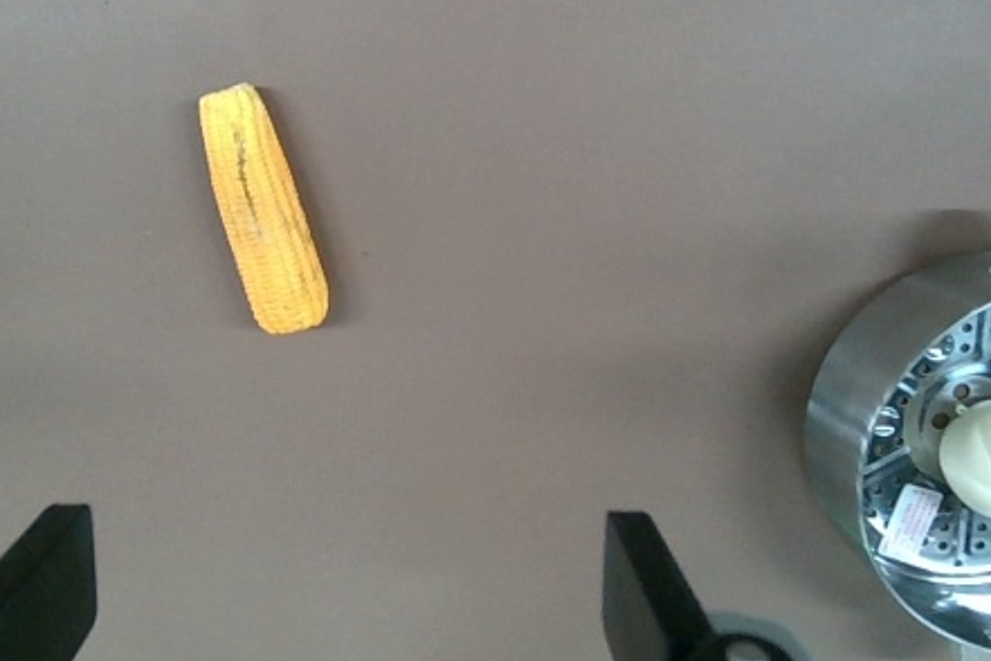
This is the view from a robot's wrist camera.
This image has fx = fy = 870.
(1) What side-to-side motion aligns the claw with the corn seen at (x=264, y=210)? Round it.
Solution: Left by 7 cm
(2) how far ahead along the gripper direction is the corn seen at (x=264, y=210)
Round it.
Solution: About 36 cm
